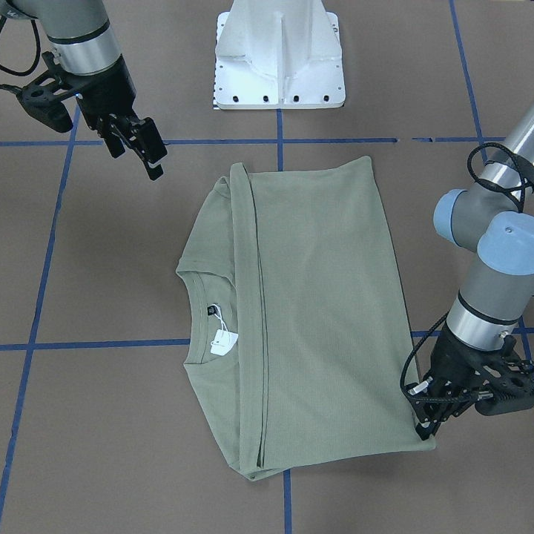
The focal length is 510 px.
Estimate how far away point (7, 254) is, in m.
0.879
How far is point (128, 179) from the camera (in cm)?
94.9
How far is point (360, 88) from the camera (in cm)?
106.6
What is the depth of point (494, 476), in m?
0.757
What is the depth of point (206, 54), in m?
1.080
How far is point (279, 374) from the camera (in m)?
0.804
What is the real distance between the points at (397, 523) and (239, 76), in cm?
86.7
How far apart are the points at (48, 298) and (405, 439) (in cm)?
61.7
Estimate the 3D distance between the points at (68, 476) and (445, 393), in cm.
54.3
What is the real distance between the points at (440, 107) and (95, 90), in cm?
68.7
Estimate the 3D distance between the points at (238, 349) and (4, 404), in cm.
36.0
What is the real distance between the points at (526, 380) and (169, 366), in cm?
52.4
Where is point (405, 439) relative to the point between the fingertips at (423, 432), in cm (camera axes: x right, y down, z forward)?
-1.8, 2.7, 5.0
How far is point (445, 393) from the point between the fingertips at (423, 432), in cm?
10.2
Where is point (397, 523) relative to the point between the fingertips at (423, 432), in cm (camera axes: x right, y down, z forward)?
-3.7, 13.1, 0.3
